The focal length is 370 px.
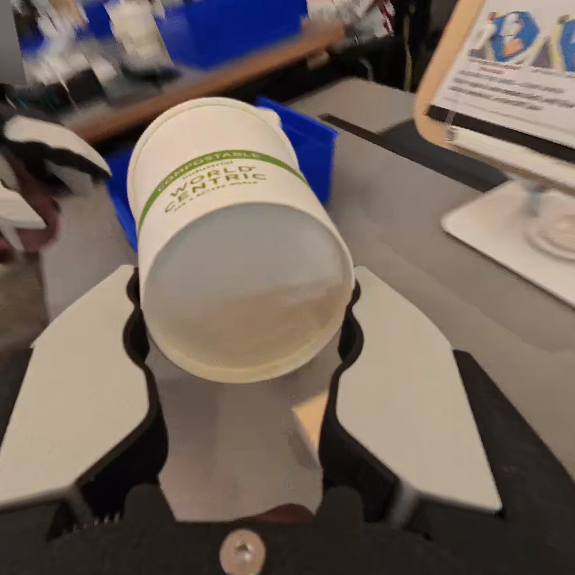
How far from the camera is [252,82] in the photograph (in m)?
0.864

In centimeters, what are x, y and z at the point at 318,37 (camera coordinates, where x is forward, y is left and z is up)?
(84.9, -6.1, 54.9)

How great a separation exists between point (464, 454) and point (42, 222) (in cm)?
25.0

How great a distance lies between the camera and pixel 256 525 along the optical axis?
5.2cm

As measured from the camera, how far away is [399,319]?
0.102m

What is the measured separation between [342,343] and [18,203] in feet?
0.730

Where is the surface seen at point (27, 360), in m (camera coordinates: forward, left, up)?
(0.078, 0.059, -0.017)

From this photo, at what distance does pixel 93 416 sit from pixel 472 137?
1.287 feet

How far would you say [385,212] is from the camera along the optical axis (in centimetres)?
53.1

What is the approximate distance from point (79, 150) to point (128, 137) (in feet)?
2.024

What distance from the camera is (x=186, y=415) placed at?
1.142ft

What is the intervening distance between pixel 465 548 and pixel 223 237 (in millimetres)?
76

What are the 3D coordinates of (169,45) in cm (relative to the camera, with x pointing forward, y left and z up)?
(86.6, 28.2, 56.7)

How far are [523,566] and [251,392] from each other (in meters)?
0.318

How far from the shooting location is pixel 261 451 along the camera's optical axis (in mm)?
318

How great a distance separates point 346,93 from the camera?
33.30 inches

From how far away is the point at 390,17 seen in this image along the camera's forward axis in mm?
1338

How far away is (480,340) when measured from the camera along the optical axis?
0.373 meters
